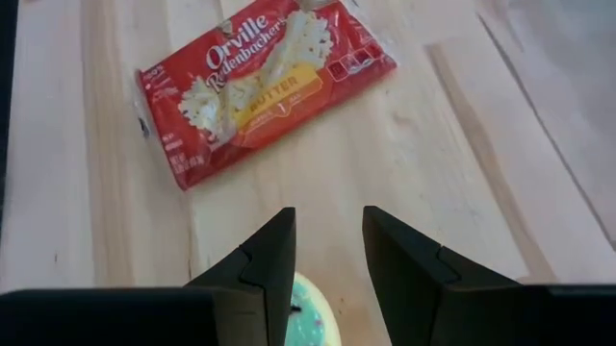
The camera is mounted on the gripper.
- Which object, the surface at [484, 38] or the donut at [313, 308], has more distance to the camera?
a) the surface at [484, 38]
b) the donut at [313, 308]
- a)
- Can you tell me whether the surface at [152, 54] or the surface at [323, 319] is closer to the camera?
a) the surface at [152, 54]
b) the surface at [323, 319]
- b)
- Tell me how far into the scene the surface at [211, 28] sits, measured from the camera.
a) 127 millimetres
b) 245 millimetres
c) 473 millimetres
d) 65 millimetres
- b)
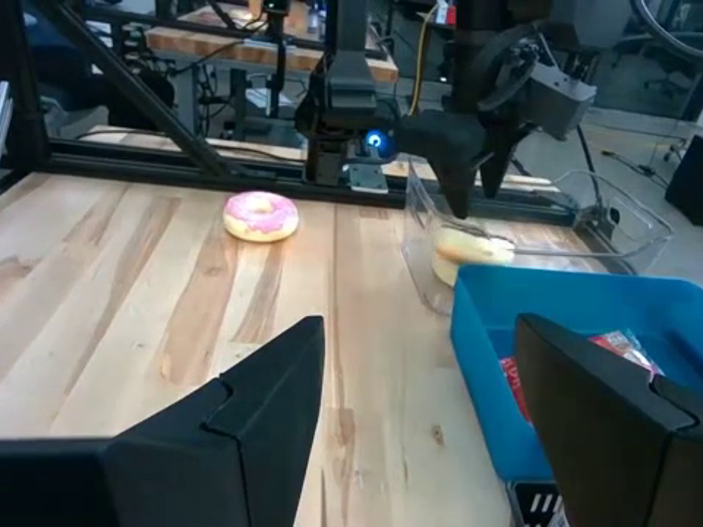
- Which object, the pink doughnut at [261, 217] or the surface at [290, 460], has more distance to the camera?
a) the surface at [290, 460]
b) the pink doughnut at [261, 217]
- b)
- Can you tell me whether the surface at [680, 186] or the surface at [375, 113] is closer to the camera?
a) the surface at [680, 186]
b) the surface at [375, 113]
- b)
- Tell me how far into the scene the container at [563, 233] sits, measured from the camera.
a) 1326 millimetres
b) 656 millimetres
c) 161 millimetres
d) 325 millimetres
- b)
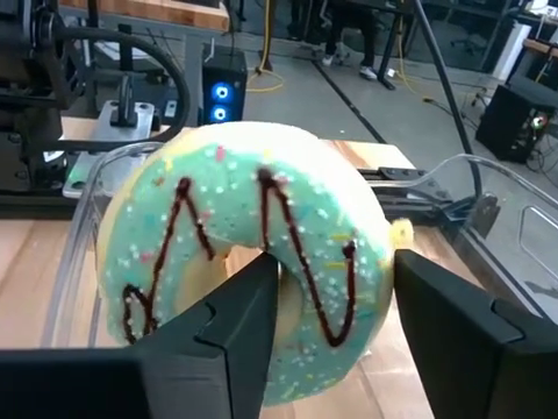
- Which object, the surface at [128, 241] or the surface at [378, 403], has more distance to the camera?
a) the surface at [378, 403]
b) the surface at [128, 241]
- a)
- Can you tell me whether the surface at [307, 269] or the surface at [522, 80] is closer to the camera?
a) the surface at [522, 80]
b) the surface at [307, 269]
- b)
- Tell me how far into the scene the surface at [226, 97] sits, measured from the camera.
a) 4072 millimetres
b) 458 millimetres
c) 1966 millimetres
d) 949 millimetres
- c)
